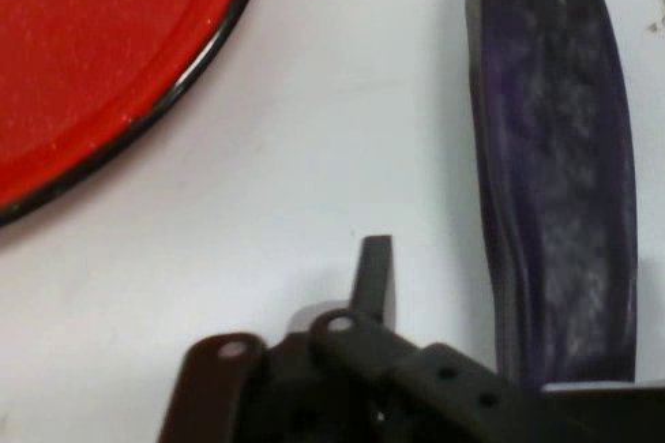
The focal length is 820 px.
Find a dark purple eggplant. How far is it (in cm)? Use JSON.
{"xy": [559, 173], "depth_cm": 22.6}
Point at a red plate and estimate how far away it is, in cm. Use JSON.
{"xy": [82, 37], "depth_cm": 25.9}
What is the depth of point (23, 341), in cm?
23.9
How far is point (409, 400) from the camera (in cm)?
11.3
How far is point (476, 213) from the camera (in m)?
0.257
